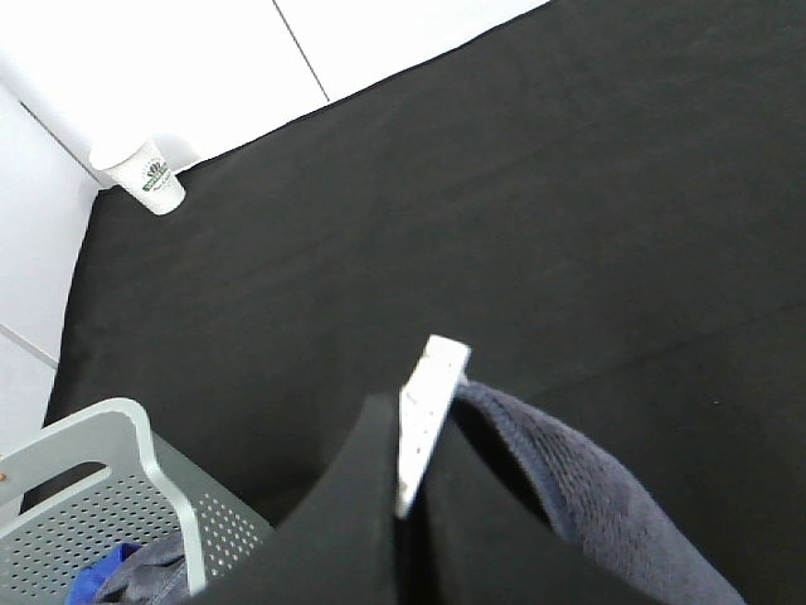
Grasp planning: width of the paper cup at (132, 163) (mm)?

71 millimetres

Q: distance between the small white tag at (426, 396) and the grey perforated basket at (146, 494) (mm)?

468 millimetres

